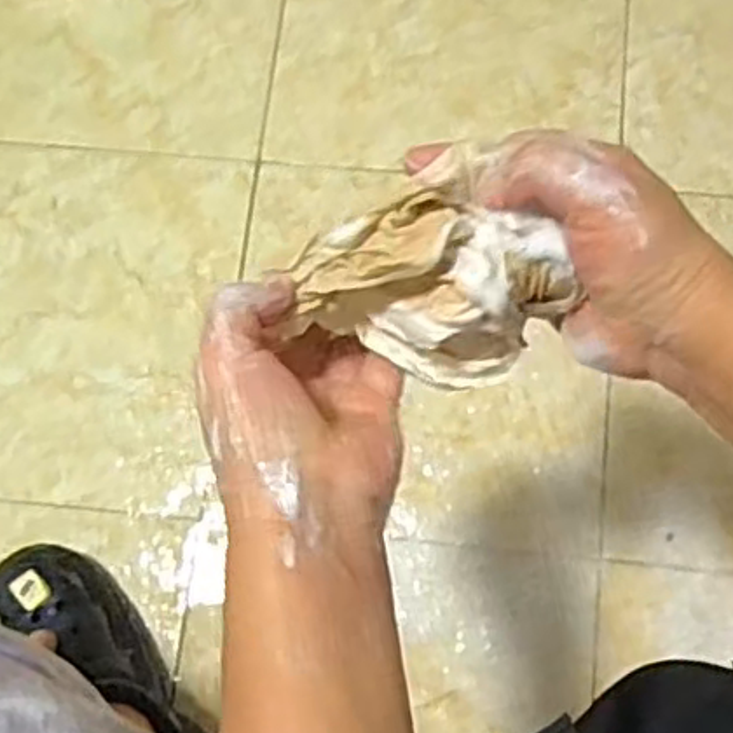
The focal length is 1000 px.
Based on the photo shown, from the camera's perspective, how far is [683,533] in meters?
0.777

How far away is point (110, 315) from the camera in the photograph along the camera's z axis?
0.858 meters

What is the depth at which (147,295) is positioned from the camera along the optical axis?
0.861m

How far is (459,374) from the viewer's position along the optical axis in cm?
41.3

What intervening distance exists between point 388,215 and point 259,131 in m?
0.540

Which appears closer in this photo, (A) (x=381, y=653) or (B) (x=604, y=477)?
(A) (x=381, y=653)

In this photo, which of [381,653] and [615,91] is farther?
[615,91]

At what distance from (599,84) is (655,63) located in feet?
0.178

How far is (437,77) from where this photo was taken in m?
0.887

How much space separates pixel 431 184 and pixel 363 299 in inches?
2.61

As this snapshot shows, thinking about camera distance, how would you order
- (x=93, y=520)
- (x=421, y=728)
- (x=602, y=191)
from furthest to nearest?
(x=93, y=520), (x=421, y=728), (x=602, y=191)

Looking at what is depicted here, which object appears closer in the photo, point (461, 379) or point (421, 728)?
point (461, 379)

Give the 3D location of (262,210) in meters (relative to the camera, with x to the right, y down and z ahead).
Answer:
(-0.089, -0.136, 0.874)

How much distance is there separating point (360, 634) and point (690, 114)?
649 millimetres

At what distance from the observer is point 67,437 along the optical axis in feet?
2.755

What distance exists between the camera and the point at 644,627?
2.467 feet

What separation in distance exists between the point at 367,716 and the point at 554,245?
181 mm

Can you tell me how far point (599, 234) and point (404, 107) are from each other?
563mm

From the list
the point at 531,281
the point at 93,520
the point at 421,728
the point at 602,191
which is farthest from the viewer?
the point at 93,520

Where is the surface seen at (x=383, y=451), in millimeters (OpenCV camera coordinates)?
(7, 32, 382)

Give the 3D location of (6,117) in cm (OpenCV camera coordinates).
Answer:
(-31.8, -22.1, 90.3)

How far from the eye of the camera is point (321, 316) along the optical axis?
41.1 cm

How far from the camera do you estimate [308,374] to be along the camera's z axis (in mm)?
446
